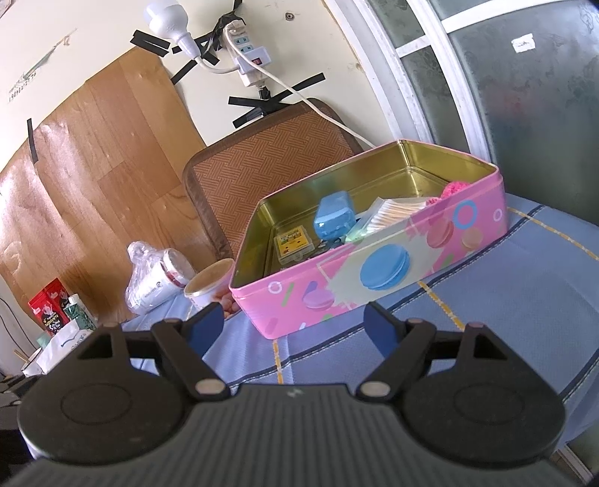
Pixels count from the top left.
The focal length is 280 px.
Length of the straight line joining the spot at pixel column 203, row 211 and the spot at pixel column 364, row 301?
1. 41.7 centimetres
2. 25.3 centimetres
1
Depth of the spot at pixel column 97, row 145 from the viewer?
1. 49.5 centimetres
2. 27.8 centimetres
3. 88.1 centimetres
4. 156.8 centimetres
1
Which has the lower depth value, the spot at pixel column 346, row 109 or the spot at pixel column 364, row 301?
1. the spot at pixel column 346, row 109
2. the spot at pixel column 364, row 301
2
